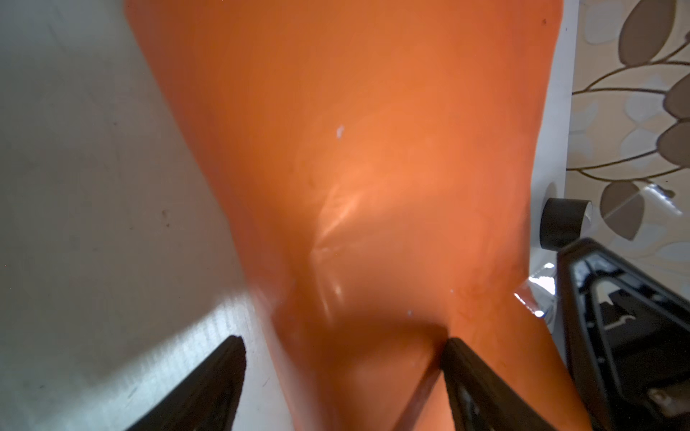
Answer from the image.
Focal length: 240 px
Query: Need to know how much deeper point <577, 258> is than point <95, 363>. Reply in plain English.
Result: I'd say 0.027 m.
Query: In this picture, how far from the camera is point <613, 47>? Reply in plain English.
Result: Roughly 0.428 m from the viewpoint.
Query: Estimate the camera's range to point <519, 407>. Reply in plain English.
Result: That's 0.061 m.
Query: Point <570, 160> farther than point <144, 145> by? Reply in plain English.
Result: by 0.418 m
